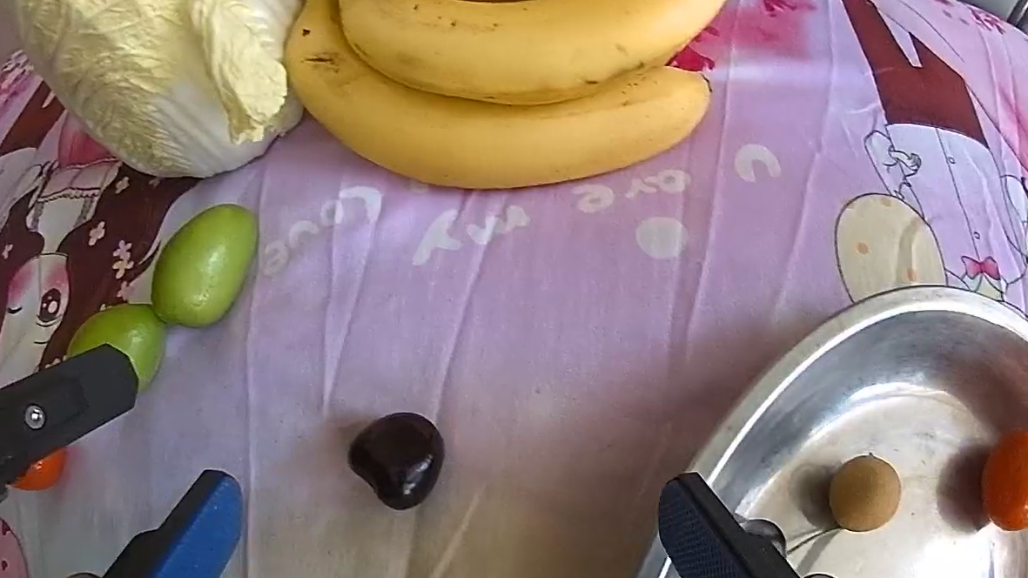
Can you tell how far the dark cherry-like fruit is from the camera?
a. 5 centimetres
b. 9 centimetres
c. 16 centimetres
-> c. 16 centimetres
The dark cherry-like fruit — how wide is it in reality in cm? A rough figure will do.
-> 3 centimetres
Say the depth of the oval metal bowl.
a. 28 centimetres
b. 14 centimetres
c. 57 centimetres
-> b. 14 centimetres
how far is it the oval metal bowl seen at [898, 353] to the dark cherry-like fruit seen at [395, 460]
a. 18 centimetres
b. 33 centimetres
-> a. 18 centimetres
